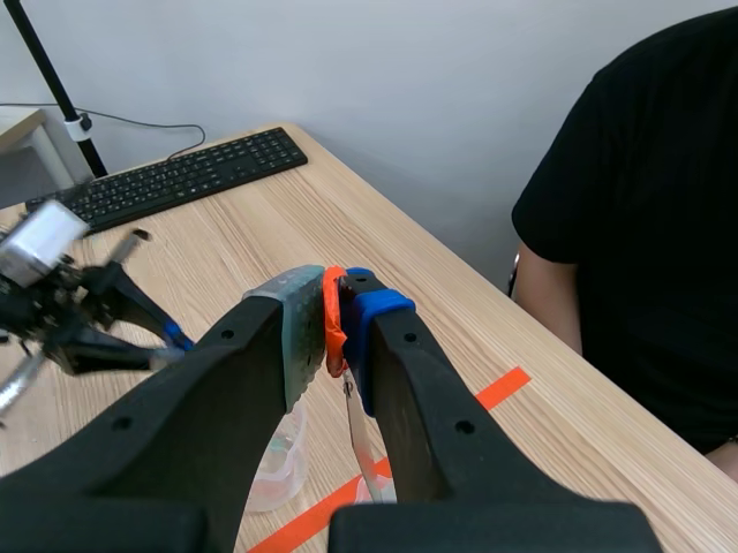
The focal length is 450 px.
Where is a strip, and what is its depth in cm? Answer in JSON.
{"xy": [306, 524], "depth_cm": 37.2}
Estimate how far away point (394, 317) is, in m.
0.10
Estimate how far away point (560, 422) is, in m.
0.43
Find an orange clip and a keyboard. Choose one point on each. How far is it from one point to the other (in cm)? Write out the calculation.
Orange clip: pixel (337, 363), depth ≈ 11.8 cm
Keyboard: pixel (108, 202), depth ≈ 67.1 cm
Difference across the image ≈ 41.2 cm
Depth difference = 67.1 - 11.8 = 55.3 cm
Distance = sqrt(difference across the image^2 + depth difference^2) = sqrt(41.2^2 + 55.3^2) = 69.0 cm
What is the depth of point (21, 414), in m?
0.45
